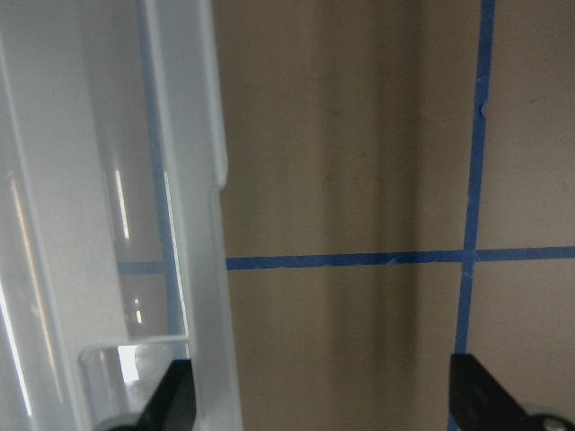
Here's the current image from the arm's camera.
Question: Work out how far pixel (x=356, y=152) is from the camera's viewpoint.
A: 0.62 metres
B: 1.21 metres
C: 0.31 metres
Answer: C

Question: What distance separates pixel (x=153, y=238) from the camera?
A: 0.61 metres
B: 0.32 metres
C: 0.09 metres
D: 0.17 metres
Answer: B

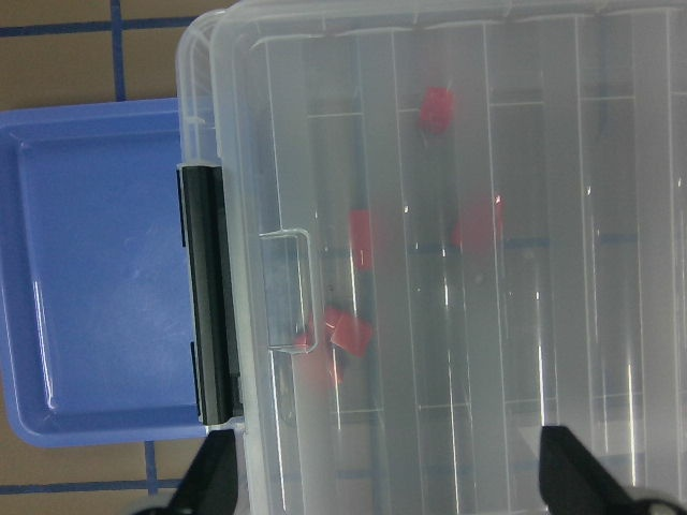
Question: Work out how far pixel (x=163, y=173) is from the camera's viewpoint.
A: 0.25 metres
B: 1.95 metres
C: 0.99 metres
D: 0.50 metres
Answer: D

Question: What distance separates pixel (x=47, y=443) from the camera?
A: 0.26 metres
B: 0.13 metres
C: 0.49 metres
D: 0.95 metres
Answer: C

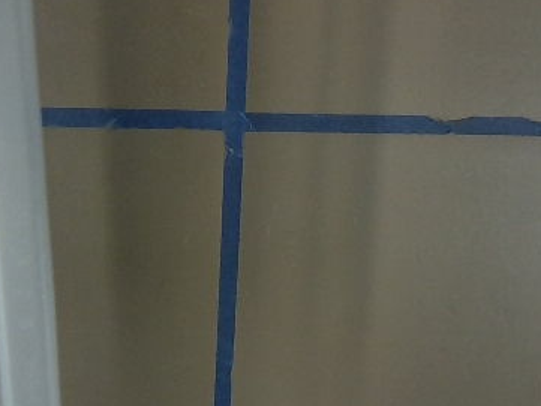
Question: Work out how far pixel (x=297, y=122) is from the camera's viewpoint.
A: 0.36 metres
B: 1.22 metres
C: 0.66 metres
Answer: A

Question: What distance separates pixel (x=87, y=271) from the camera?
A: 0.37 metres
B: 0.12 metres
C: 0.21 metres
Answer: A

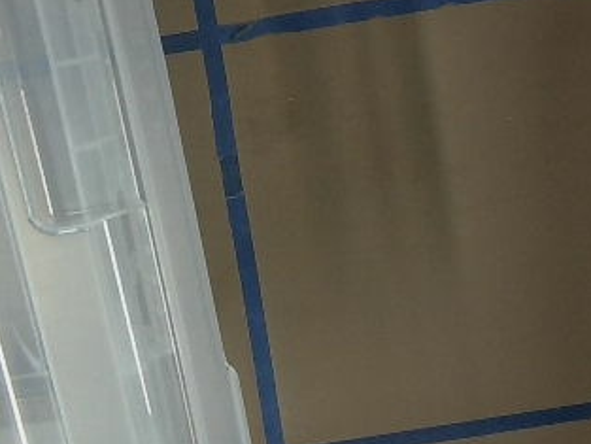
Question: Work out how far pixel (x=67, y=276) is from the camera's viewpoint.
A: 0.52 metres
B: 0.35 metres
Answer: B

Question: What distance separates pixel (x=429, y=178) from the camera?
A: 0.77 metres
B: 0.47 metres
C: 1.25 metres
D: 0.29 metres
Answer: B

